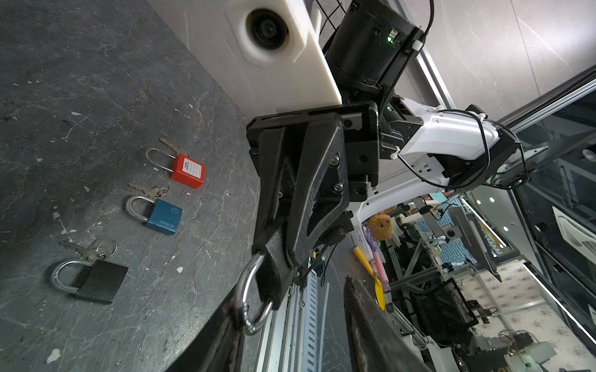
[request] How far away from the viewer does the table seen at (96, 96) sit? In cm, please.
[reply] About 29.4 cm.
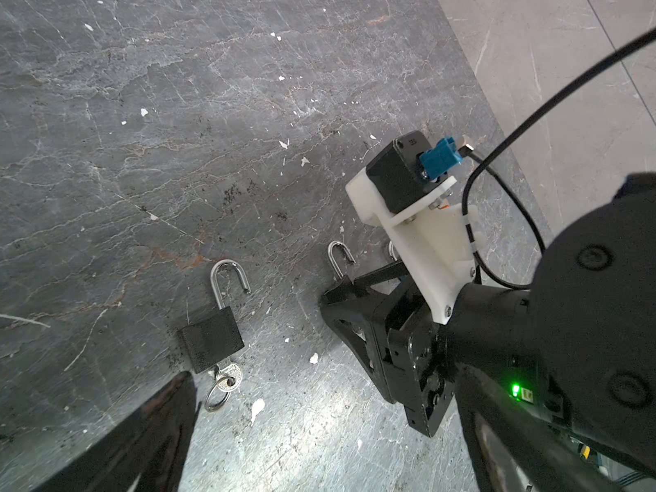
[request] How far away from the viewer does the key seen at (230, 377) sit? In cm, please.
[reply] About 18.8 cm.
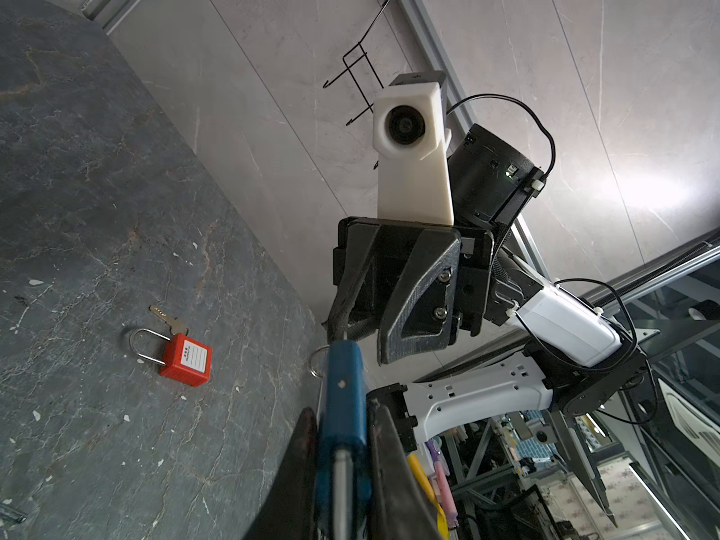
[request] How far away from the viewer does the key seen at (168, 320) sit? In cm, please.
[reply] About 33.9 cm.
